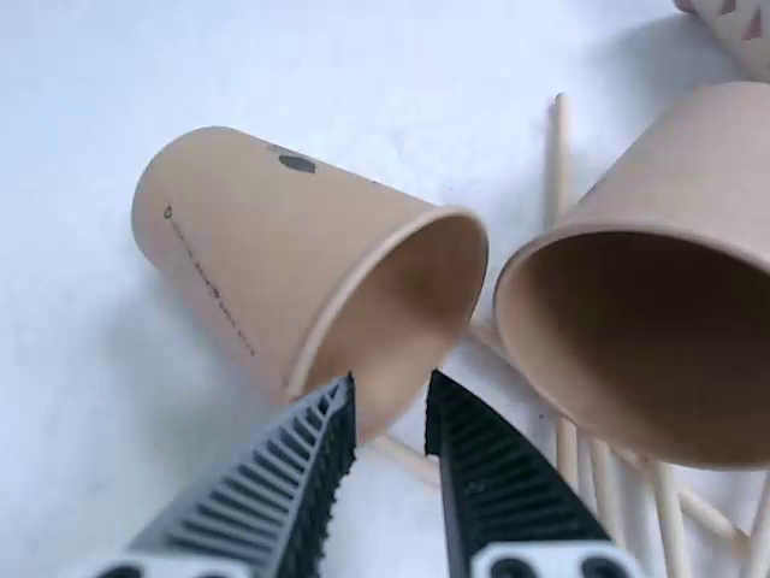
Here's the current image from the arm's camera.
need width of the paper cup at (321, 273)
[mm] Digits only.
53
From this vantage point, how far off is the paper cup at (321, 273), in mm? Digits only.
102
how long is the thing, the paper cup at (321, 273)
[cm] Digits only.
9.5
